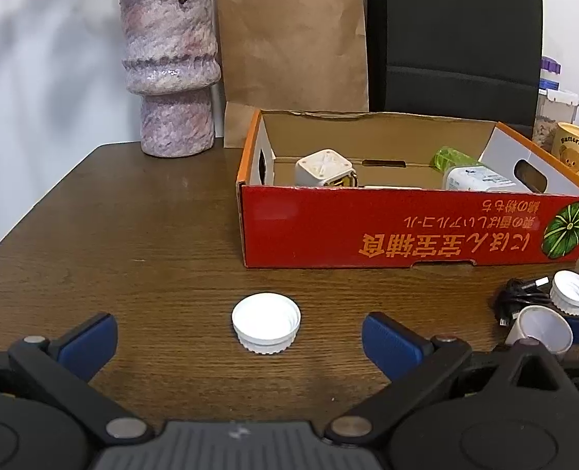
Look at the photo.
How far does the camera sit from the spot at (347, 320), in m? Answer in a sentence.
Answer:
From the lens, the spot at (347, 320) is about 0.254m away.
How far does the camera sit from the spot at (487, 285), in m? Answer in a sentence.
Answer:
From the lens, the spot at (487, 285) is about 0.283m away.
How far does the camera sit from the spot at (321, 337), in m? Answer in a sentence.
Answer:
From the lens, the spot at (321, 337) is about 0.241m away.
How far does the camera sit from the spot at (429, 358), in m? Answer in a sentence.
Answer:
From the lens, the spot at (429, 358) is about 0.089m away.
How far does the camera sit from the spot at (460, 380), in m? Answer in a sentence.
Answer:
From the lens, the spot at (460, 380) is about 0.086m away.
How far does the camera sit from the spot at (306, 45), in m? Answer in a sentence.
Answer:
From the lens, the spot at (306, 45) is about 0.480m away.
